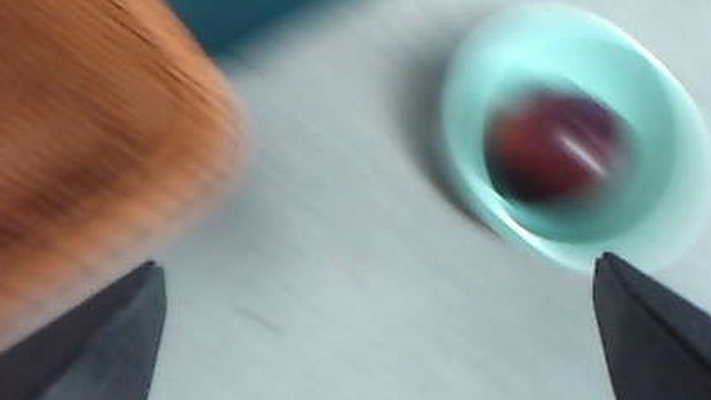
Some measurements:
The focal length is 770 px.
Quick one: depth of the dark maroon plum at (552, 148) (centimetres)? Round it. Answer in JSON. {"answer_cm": 35}
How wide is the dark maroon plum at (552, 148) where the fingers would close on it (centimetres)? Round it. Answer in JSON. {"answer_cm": 7}
